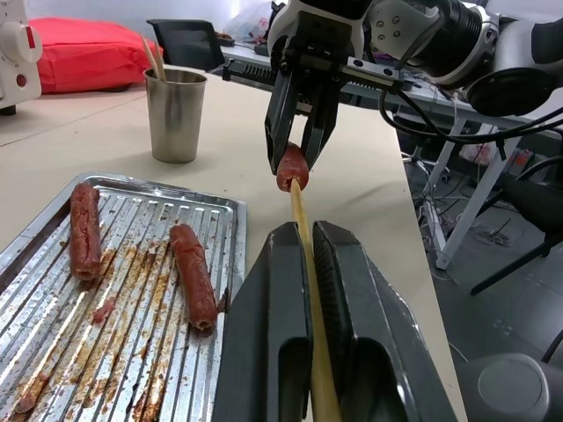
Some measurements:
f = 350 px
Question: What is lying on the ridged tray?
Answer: Two sausages are lying on the tray.

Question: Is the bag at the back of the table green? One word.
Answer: Red

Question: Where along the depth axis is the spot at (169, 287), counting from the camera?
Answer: 21.9 centimeters

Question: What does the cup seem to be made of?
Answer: The cup seems to be made of metal.

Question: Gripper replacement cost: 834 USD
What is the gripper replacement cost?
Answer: The gripper replacement cost is 834 USD.

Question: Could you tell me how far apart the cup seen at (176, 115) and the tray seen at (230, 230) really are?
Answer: 15.6 centimeters

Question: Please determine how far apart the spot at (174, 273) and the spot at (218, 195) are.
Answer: 10.3 centimeters

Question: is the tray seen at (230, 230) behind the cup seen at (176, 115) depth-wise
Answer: no

